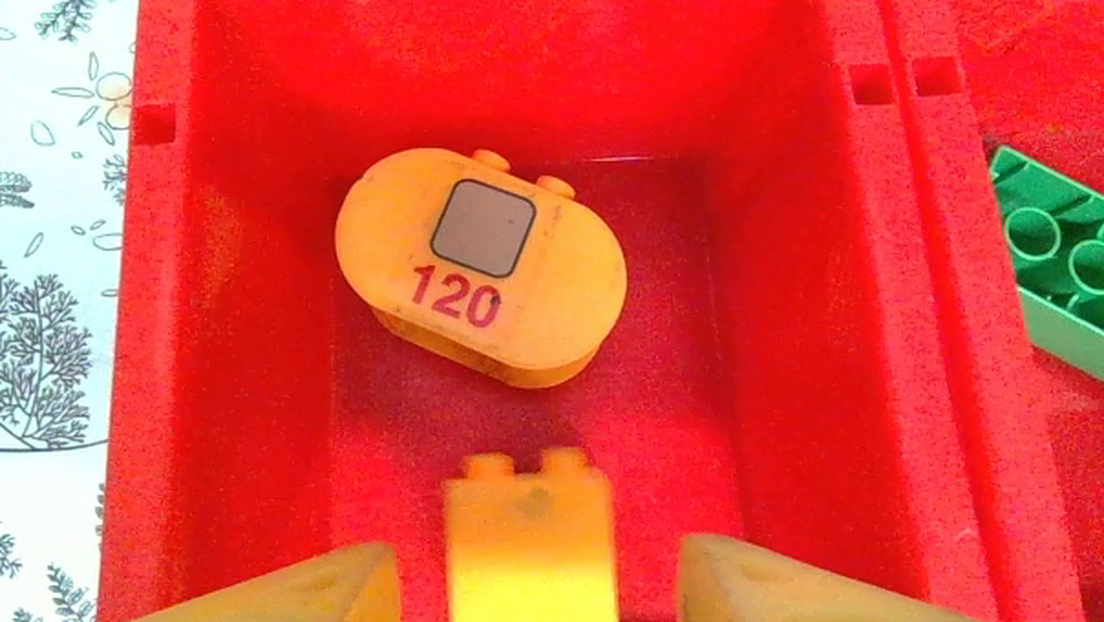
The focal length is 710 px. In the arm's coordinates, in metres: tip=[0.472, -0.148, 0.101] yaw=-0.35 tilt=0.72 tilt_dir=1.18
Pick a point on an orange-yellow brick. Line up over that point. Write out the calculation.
Orange-yellow brick: pixel (534, 615)
Spot straight below the gripper: (532, 557)
Error right in the image ≈ 0.000 m
Error up in the image ≈ -0.009 m
Image right, in the arm's axes = (cos(yaw), sin(yaw)) = (cos(-0.35), sin(-0.35)) = (0.939, -0.343)
Image up, in the arm's axes = (-sin(yaw), cos(yaw)) = (0.343, 0.939)
Move = error right * image right + error up * image up = 0.000 * (0.939, -0.343) + (-0.009) * (0.343, 0.939) = (-0.003, -0.008) m
New position = tip + move = (0.472, -0.148) + (-0.003, -0.008) = (0.469, -0.156) m
Length of the move = sqrt((-0.003)^2 + (-0.008)^2) = 0.009 m
Lined up already (within 0.02 m)? 0.009 < 0.02, so yes
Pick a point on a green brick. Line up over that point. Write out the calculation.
Green brick: pixel (1053, 249)
Spot straight below the gripper: (532, 557)
Error right in the image ≈ 0.121 m
Error up in the image ≈ 0.063 m
Image right, in the arm's axes = (cos(yaw), sin(yaw)) = (cos(-0.35), sin(-0.35)) = (0.939, -0.343)
Image up, in the arm's axes = (-sin(yaw), cos(yaw)) = (0.343, 0.939)
Move = error right * image right + error up * image up = 0.121 * (0.939, -0.343) + 0.063 * (0.343, 0.939) = (0.135, 0.018) m
New position = tip + move = (0.472, -0.148) + (0.135, 0.018) = (0.607, -0.130) m
Length of the move = sqrt(0.135^2 + 0.018^2) = 0.136 m
Lined up already (within 0.02 m)? 0.136 >= 0.02, so no
